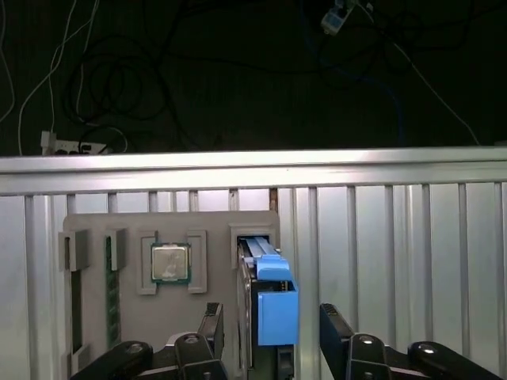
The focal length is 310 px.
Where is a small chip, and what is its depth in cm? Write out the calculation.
Pixel: (169, 257)
Endpoints: (170, 243), (170, 282)
Size in pixels = 282 - 243 = 39 px
Real size ≈ 3.6 cm
Distance = focal length * real size / size in pixels = 310 * 3.6 / 39 = 28.6 cm
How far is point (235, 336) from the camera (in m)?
0.303
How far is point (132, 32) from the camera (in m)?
1.118
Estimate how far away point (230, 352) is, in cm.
30.1
